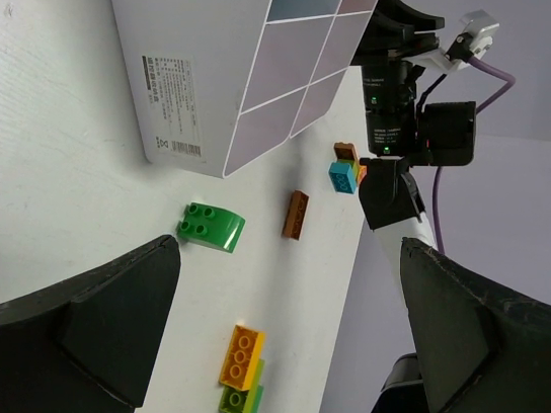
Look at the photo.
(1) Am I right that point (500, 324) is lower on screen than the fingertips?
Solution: Yes.
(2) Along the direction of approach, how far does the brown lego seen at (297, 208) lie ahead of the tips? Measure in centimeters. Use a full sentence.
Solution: Counting only the direction the gripper points, the brown lego seen at (297, 208) is ahead of the jaw tips by 24.7 centimeters.
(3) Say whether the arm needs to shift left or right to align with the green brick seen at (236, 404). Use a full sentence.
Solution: Horizontally, the green brick seen at (236, 404) is offset from the gripper to the left.
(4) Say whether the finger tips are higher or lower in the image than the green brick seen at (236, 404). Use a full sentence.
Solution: The finger tips are higher in the image.
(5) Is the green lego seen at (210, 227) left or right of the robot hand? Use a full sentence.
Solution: To bring the tool in line with the green lego seen at (210, 227), nudge it left.
